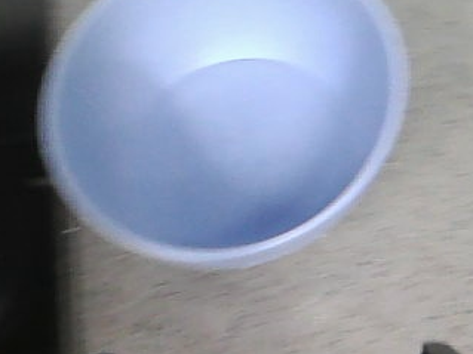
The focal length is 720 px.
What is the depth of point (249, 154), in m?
0.364
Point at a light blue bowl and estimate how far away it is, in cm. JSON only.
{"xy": [223, 107], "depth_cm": 37.2}
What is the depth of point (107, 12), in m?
0.328
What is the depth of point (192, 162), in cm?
36.4
